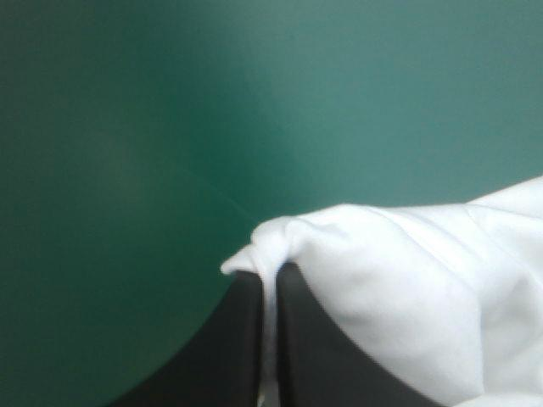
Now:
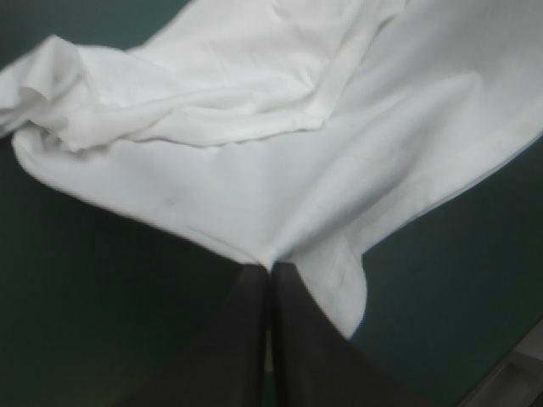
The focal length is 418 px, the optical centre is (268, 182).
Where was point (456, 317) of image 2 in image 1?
out of view
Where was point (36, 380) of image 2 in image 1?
out of view
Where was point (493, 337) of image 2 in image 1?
out of view
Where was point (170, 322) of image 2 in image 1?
out of view
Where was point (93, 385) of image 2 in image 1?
out of view
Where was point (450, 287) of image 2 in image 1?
out of view
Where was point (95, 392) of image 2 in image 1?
out of view
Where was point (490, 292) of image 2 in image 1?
out of view
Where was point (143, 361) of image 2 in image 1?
out of view
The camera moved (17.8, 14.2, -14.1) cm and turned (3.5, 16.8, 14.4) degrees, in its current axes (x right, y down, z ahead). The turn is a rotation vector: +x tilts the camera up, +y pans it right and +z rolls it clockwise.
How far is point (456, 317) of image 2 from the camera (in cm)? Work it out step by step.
Match in image 1: out of view, so can't triangulate
Depth by eye ≈ 34.5 cm
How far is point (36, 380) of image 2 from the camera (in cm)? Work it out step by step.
Match in image 1: out of view, so can't triangulate
Depth by eye ≈ 32.8 cm
